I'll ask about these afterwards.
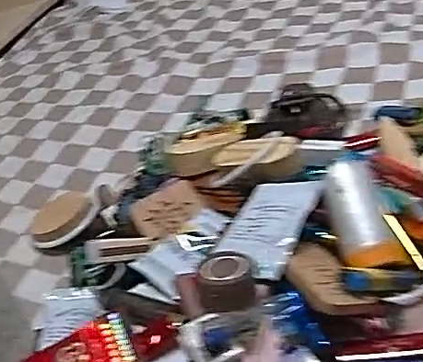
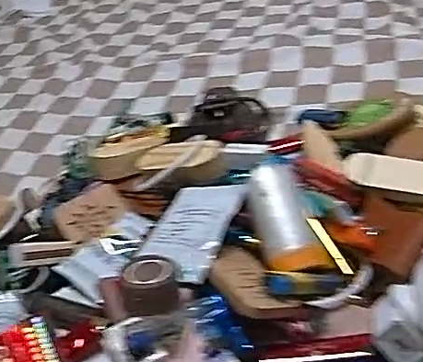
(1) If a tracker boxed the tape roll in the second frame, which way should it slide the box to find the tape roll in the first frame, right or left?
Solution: right
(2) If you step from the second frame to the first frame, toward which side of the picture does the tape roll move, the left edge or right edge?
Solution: right edge
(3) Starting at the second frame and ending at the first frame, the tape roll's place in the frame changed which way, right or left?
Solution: right
